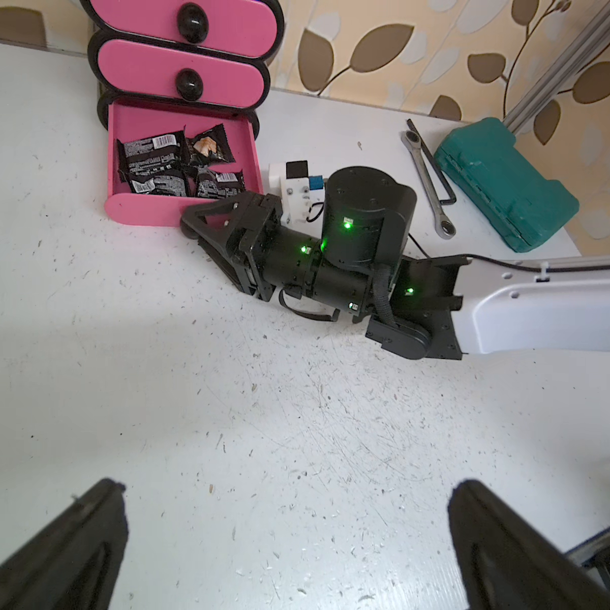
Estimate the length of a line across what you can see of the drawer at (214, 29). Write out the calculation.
Actual size ≈ 17.0 cm
Endpoints: (113, 29), (283, 29)
Apparent size = 283 - 113 = 170 px
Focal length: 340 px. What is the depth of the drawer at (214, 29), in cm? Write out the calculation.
Depth = focal length × actual size / apparent size = 340 × 17.0 / 170 = 34.0 cm
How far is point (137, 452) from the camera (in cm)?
29.6
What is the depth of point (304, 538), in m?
0.308
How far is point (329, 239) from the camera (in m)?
0.282
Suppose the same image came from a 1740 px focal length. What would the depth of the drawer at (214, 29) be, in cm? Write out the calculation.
Depth = focal length × actual size / apparent size = 1740 × 17.0 / 170 = 174.0 cm
